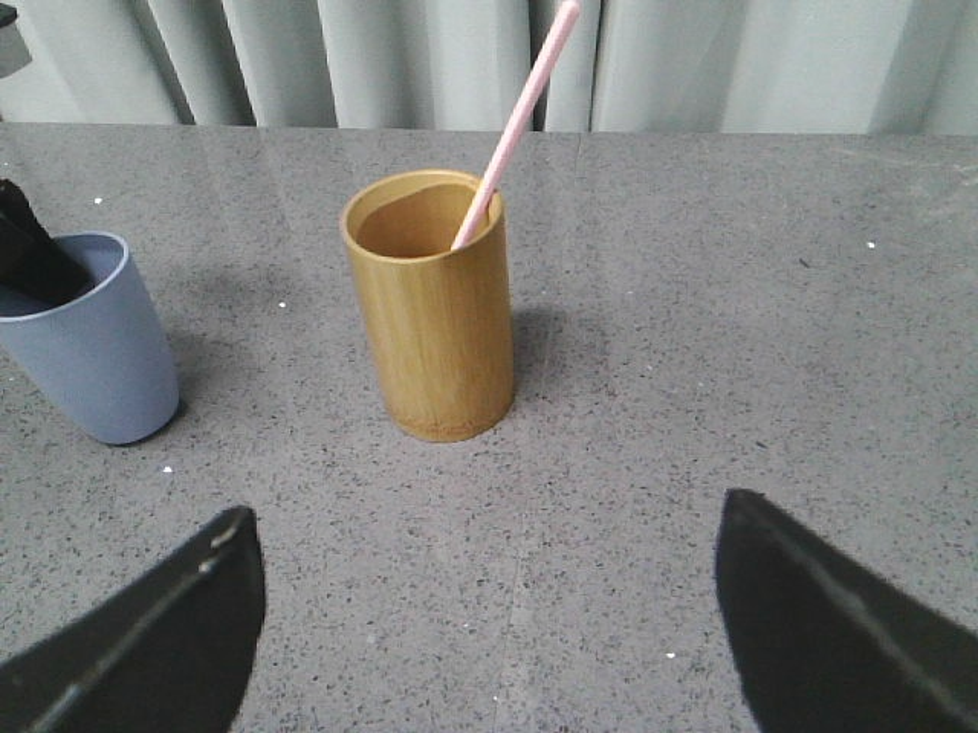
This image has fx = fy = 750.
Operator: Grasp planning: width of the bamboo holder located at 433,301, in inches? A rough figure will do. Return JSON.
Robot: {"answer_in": 3}
